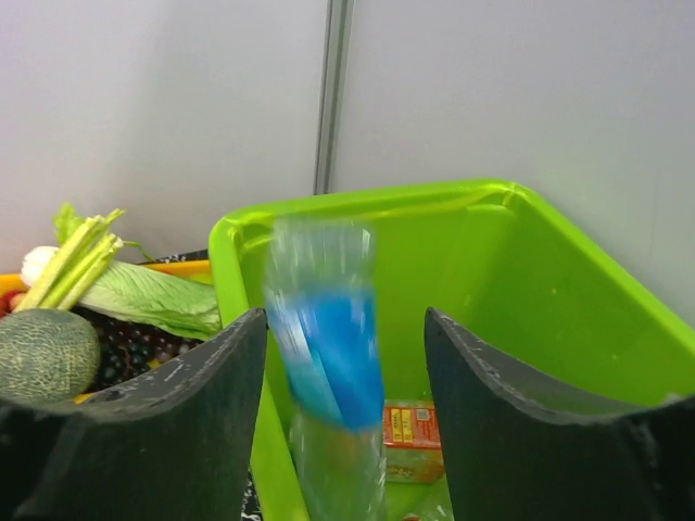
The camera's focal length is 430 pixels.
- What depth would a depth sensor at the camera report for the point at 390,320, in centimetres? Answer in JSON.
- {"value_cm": 47.5}
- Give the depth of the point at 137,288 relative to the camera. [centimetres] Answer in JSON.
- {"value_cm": 57.1}
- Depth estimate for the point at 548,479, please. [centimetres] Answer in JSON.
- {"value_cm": 6.0}
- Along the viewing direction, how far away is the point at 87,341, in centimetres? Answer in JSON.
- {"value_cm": 49.3}
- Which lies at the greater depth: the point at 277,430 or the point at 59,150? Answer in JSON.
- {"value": "point at 59,150"}
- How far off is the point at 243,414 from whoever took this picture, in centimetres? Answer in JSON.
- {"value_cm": 11.4}
